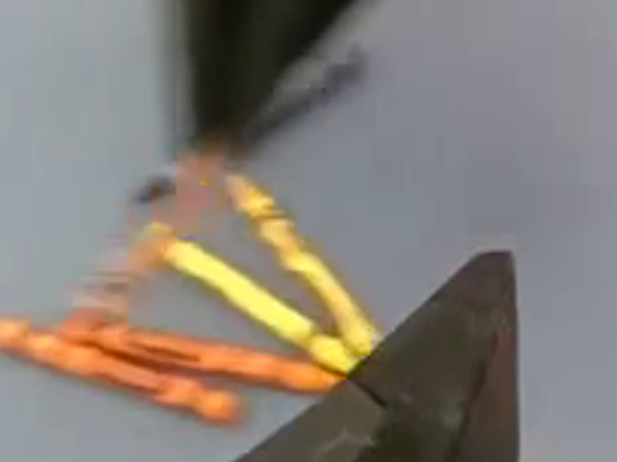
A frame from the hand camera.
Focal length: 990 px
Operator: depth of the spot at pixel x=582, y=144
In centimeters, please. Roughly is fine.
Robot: It's about 33 cm away.
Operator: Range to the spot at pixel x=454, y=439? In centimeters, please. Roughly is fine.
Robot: The spot at pixel x=454, y=439 sits about 7 cm away.
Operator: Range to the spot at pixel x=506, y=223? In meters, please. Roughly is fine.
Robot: 0.32 m from the camera.
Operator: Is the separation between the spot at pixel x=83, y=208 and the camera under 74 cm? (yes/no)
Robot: Yes
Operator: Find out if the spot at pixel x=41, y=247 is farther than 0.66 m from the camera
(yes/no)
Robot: No
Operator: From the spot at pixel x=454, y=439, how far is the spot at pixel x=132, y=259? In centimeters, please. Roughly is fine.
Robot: My estimate is 28 cm.
